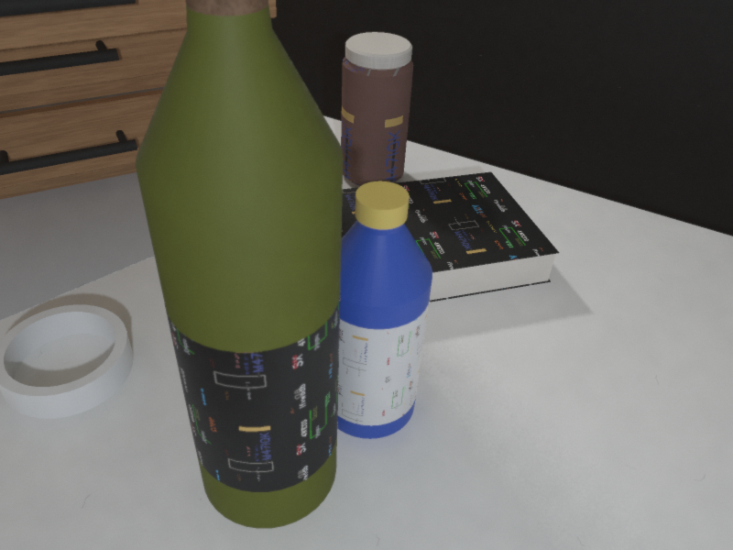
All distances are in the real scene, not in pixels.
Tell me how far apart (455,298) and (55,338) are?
33.1 cm

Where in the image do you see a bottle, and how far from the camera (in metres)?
(248, 261), 0.258 metres

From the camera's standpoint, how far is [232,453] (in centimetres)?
34.3

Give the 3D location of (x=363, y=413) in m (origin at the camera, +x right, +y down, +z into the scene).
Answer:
(-0.002, 0.093, 0.426)

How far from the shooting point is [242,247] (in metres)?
0.253

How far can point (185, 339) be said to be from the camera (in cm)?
30.0

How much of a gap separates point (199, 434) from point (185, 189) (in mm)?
164

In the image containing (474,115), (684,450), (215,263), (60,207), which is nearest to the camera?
(215,263)

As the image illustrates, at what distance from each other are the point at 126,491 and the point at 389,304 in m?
0.208

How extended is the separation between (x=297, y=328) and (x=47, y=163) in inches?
17.06

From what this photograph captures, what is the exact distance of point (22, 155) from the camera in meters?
0.624

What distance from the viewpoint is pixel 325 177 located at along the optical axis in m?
0.259

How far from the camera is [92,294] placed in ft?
1.791

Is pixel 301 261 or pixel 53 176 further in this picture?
pixel 53 176

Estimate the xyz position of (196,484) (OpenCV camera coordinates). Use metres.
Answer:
(-0.110, 0.135, 0.411)

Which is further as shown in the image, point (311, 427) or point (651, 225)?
point (651, 225)

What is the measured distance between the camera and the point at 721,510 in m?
0.412

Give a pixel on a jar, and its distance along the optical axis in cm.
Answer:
(376, 106), 63.3 cm

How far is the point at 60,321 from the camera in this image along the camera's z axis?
19.55 inches
